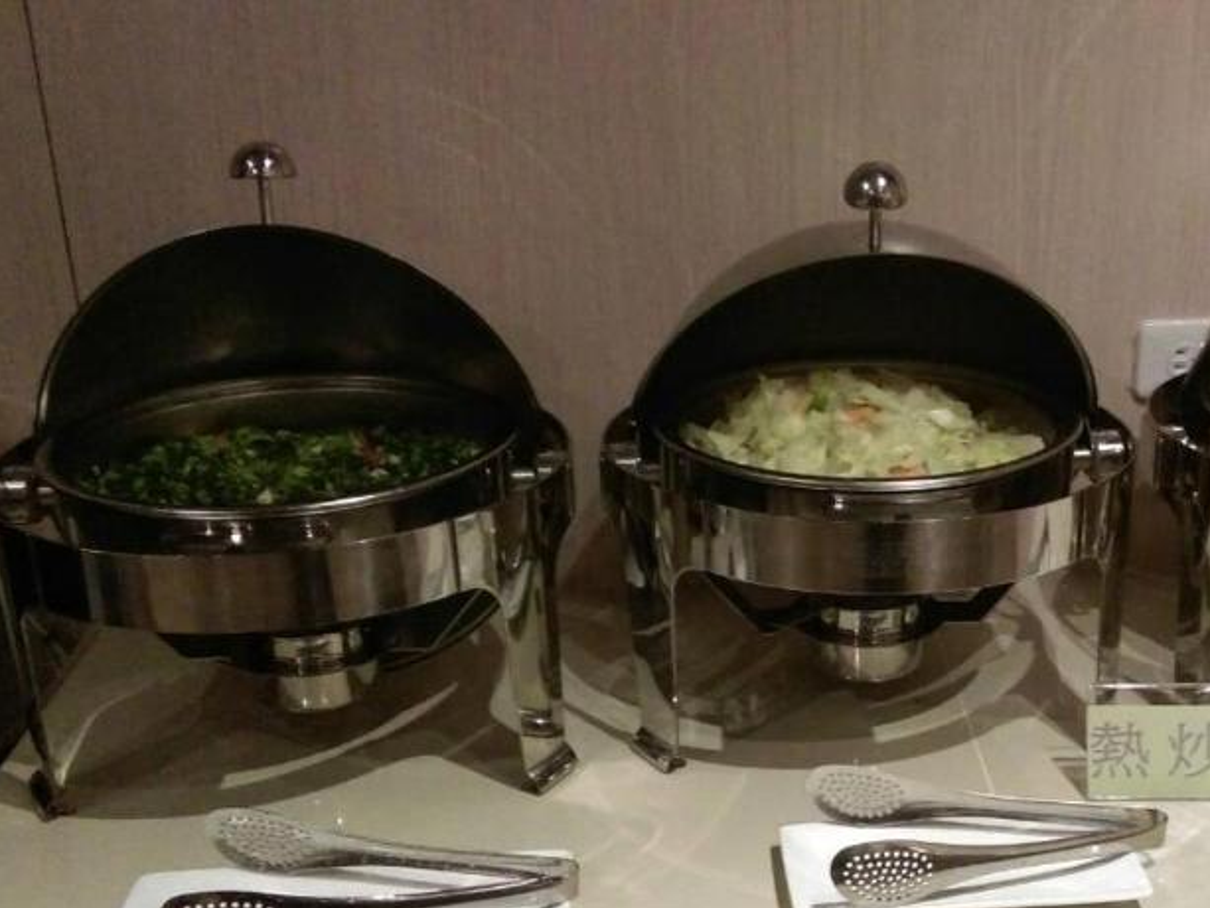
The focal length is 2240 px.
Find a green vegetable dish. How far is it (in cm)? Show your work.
Position in the image: (275, 464)
Endpoints: (81, 482), (482, 449)
Size in pixels = √((482 - 81)² + (482 - 449)²) = 402 px
Real size ≈ 28.9 cm
Distance = focal length × real size / size in pixels = 2240 × 28.9 / 402 = 161.0 cm
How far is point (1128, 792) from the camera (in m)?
1.584
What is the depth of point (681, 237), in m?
1.808
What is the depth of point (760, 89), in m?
1.769
